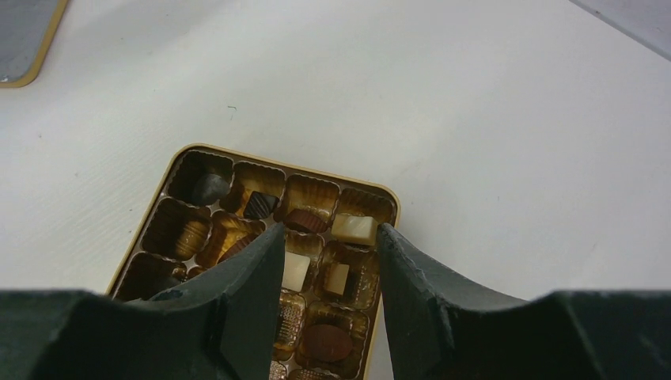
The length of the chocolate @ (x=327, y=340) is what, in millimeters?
36 mm.
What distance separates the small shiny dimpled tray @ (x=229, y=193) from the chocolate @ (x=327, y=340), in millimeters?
132 mm.
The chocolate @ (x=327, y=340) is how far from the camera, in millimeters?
244 mm.
